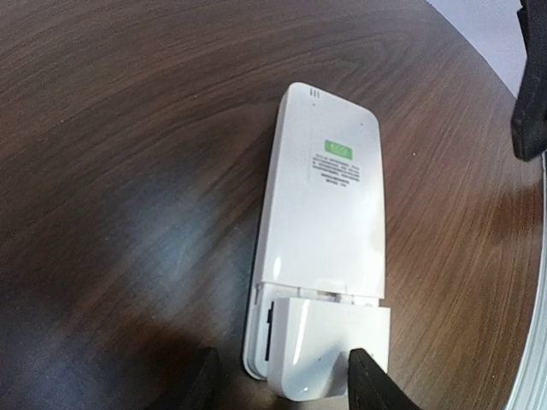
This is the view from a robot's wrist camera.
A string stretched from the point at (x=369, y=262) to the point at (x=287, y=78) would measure 11.7 cm.
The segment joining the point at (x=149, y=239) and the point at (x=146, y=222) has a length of 0.7 cm.
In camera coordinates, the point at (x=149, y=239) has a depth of 10.4 cm.
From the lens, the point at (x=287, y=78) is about 16.1 cm away.
